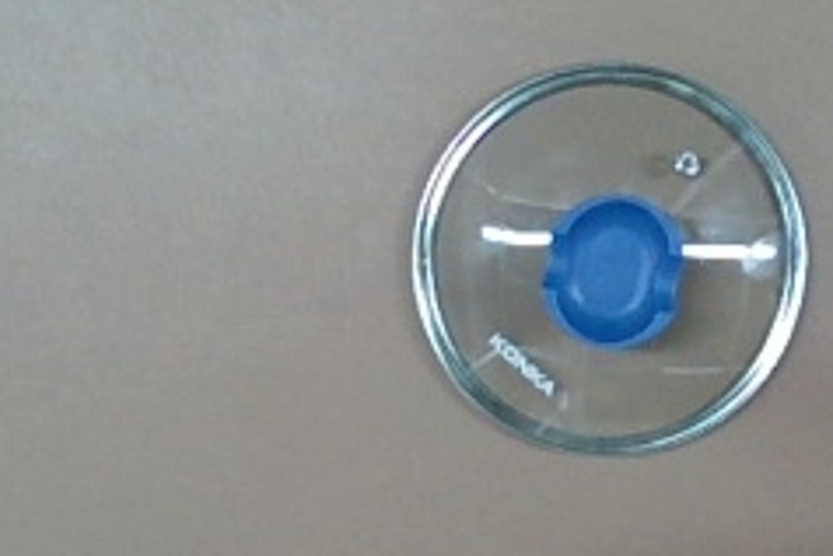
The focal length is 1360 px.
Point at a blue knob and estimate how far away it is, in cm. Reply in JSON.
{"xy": [617, 250], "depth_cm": 54.7}
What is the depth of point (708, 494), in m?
0.622
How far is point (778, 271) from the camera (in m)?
0.603
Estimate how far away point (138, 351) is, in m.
0.607
